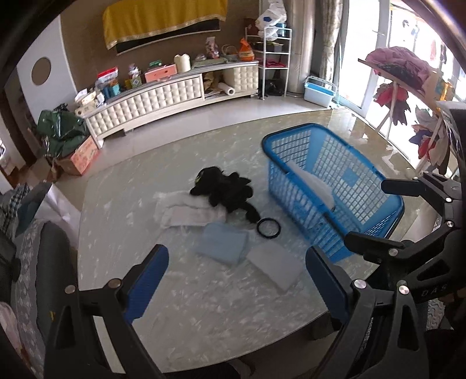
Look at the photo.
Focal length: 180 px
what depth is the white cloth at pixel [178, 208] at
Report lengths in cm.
Its depth is about 35.5 cm.
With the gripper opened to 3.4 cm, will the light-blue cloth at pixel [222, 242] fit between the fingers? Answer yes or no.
no
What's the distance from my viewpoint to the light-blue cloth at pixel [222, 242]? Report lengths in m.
Roughly 0.324 m from the viewpoint.
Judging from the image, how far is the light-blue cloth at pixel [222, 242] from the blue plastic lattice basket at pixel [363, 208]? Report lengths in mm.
308 mm
